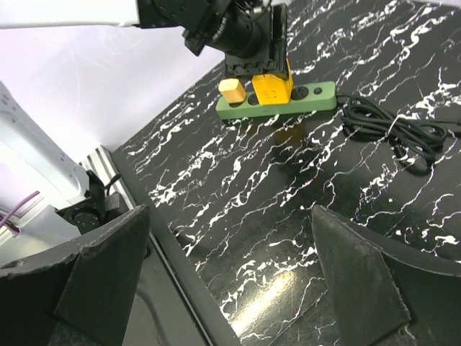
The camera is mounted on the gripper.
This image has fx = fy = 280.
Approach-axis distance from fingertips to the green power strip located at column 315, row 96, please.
0.368 metres along the approach axis.
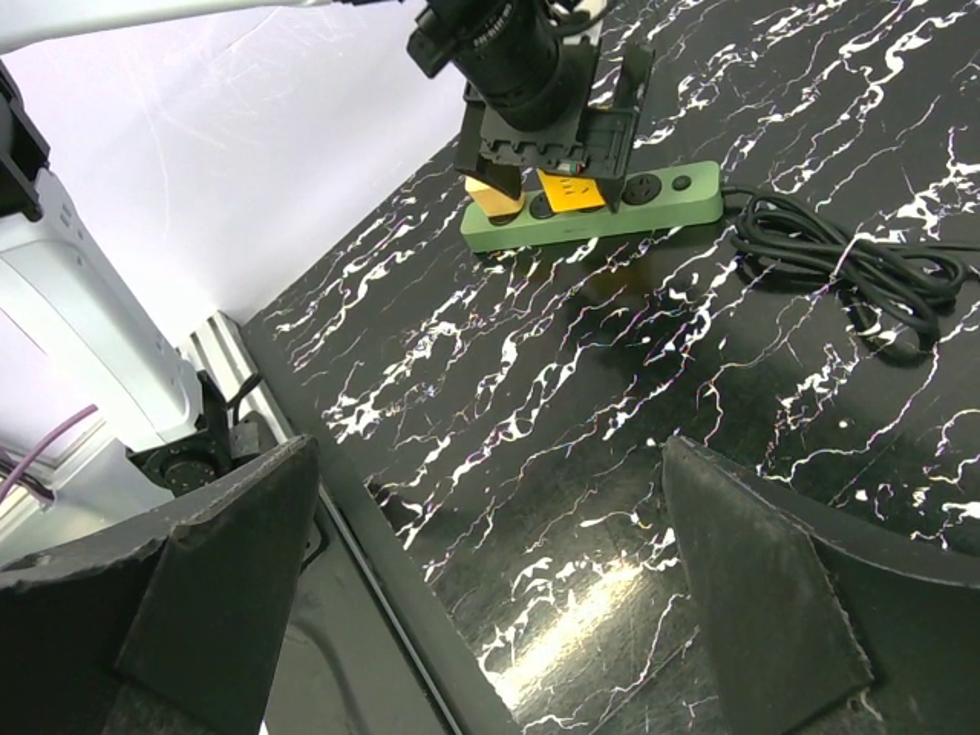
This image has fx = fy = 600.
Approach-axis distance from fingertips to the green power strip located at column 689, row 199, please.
0.354 metres along the approach axis.
